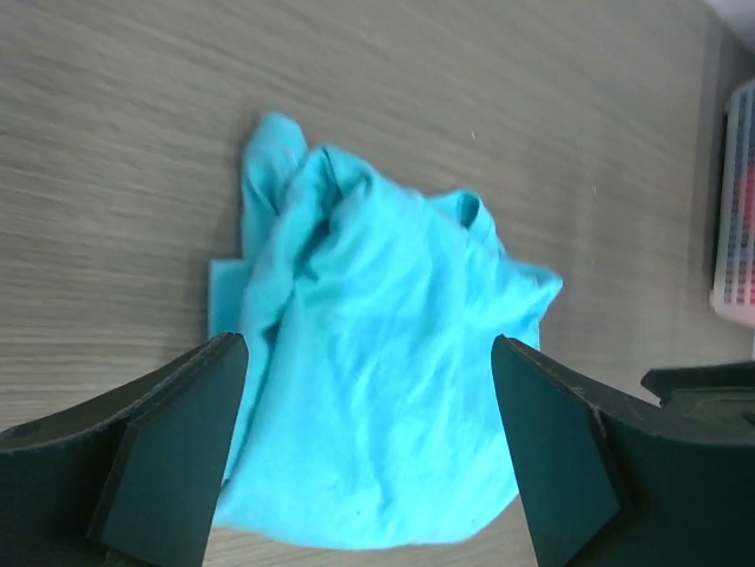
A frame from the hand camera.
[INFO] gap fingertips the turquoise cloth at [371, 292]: 0.090 m
